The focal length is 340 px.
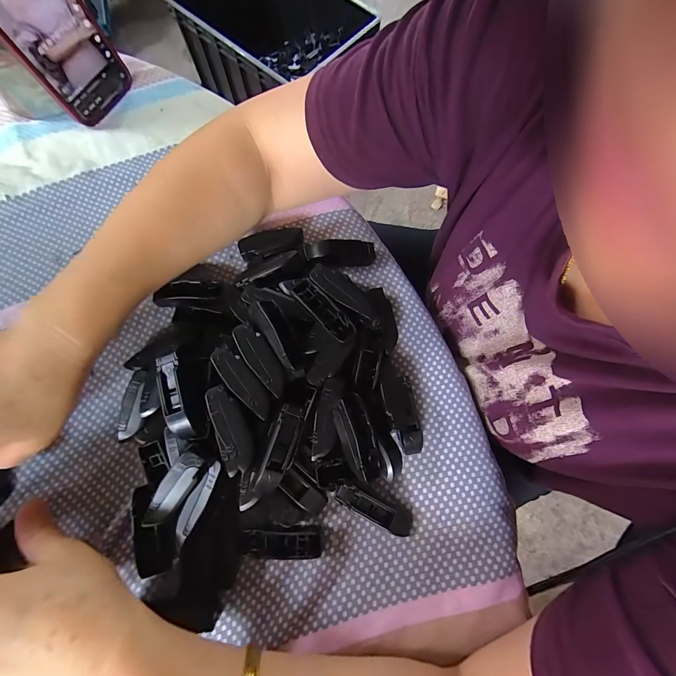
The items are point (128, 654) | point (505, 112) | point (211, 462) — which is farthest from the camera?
point (211, 462)

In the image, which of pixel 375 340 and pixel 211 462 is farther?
pixel 375 340

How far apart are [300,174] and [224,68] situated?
4.264 ft

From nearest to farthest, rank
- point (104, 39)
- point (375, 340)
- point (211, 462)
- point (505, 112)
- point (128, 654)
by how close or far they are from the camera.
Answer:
point (128, 654) → point (505, 112) → point (211, 462) → point (375, 340) → point (104, 39)

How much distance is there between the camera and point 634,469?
0.576 ft

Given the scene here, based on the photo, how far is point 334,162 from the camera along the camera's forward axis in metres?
0.24

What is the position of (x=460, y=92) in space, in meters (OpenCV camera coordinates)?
(0.069, -0.137, 0.188)

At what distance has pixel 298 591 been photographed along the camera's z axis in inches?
8.80

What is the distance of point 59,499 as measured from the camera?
24.0cm

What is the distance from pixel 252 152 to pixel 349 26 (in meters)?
1.32

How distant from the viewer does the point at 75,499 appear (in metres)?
0.24

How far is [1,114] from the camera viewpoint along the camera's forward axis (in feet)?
1.10

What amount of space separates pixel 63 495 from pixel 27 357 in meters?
0.11

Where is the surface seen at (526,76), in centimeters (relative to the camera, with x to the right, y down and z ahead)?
(9.7, -13.4, 17.3)

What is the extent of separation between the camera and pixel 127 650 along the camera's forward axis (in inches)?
6.35

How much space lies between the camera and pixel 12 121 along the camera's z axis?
1.088ft

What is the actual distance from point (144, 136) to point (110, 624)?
1.260 ft

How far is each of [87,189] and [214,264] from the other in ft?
0.48

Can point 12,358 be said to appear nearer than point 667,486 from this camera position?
No

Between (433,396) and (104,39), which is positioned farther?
(104,39)

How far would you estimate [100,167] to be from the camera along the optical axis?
319 millimetres

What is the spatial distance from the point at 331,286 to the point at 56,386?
18.0 centimetres

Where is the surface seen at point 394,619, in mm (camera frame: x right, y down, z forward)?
(37, 184, 220)
